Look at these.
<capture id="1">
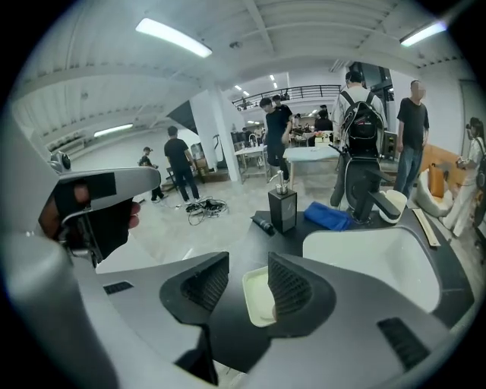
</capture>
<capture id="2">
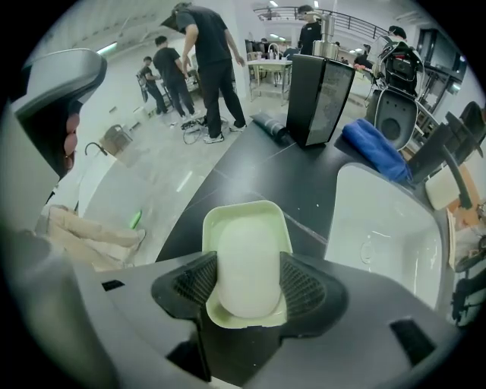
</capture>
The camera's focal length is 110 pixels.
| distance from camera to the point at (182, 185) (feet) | 4 |
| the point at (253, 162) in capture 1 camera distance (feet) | 13 |
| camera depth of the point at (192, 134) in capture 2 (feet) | 6 |
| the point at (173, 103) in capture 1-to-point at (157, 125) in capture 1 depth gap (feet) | 3 |
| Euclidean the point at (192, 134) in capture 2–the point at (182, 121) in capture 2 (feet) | 3 |
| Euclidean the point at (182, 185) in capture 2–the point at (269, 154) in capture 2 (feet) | 4 |
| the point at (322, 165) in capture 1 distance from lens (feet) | 8 |
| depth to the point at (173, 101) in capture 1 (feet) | 9 |
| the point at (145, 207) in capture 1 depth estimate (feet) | 11 |
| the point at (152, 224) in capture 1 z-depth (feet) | 7 |
